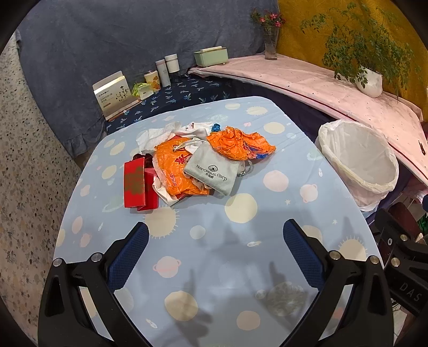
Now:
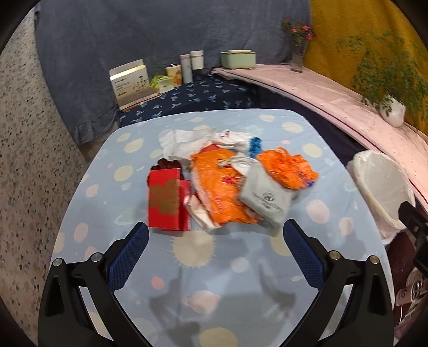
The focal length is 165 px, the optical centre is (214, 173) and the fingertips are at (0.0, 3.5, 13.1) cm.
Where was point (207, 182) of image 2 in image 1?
[164, 164]
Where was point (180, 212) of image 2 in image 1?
[146, 191]
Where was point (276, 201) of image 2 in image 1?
[220, 171]
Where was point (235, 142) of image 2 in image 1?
[194, 130]
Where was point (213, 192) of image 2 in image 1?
[168, 171]
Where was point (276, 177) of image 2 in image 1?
[220, 151]
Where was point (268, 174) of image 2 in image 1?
[214, 150]
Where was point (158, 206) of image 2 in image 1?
[130, 189]
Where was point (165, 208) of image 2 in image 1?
[135, 190]
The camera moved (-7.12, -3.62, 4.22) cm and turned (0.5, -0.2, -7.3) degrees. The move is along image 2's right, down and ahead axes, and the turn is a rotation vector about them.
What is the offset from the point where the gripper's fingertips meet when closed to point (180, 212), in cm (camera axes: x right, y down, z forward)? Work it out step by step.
Match in image 1: (146, 191)
Lens distortion: too large to triangulate
Depth ~ 22.7 cm
Right of the camera ~ -4.9 cm
Down from the camera ~ 5.5 cm
Offset = (right, down, depth) - fingertips = (-4.9, 5.5, 22.7) - (0.0, 3.5, 13.1) = (-4.9, 2.0, 9.6) cm
Between the fingers? no
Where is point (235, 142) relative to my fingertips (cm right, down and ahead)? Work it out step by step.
Match in image 1: (194, 130)
Lens distortion: small
Without the rotation = (194, 130) rotated by (-0.5, 0.2, 7.3) degrees = (200, 129)
Parallax in x = 200 - 235 = -35 px
Pixels from centre = 200 - 214 = -14 px
Depth = (focal length * move right - pixels from centre * move ahead) / parallax = (165 * (-7.12) - (-14) * 4.22) / (-35) = (-1174.8 - (-59.08)) / (-35) = -1115.72 / (-35) = 31.9 cm
Right of the camera ~ 4.2 cm
Down from the camera ~ -6.0 cm
Offset = (right, down, depth) - fingertips = (4.2, -6.0, 31.9) - (0.0, 3.5, 13.1) = (4.2, -9.5, 18.8) cm
Between the fingers? no
